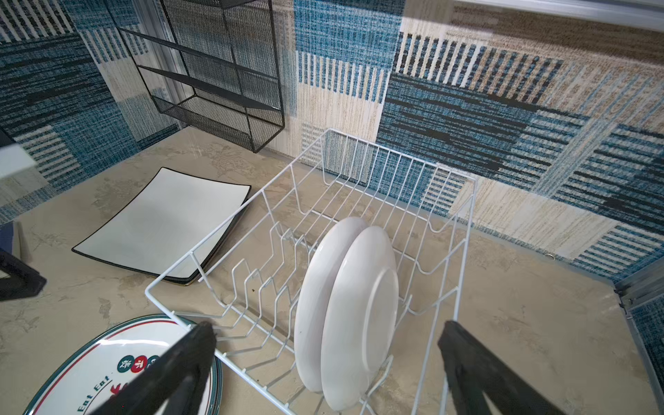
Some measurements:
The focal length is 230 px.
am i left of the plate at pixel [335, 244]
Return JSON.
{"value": true}
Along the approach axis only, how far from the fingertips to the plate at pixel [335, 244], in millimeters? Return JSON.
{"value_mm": 146}
